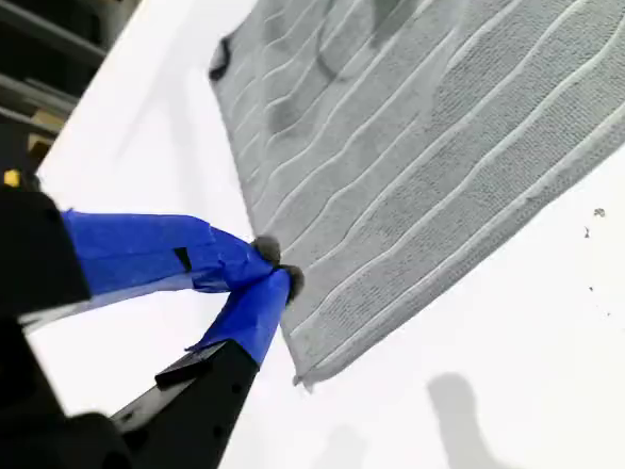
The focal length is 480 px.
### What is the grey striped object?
A cloth or towel

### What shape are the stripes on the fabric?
They are long, thin and slightly wavy lines.

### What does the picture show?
A black gripper with blue-covered fingers is at the edge of a grey striped cloth on a white surface.

### Taking depth into account, what's the distance between the point at <249, 259> and the spot near <225, 58>?
Best guess: 0.322 m.

### Could you estimate how far the spot near <225, 58> is from the camera?
0.397 m from the camera.

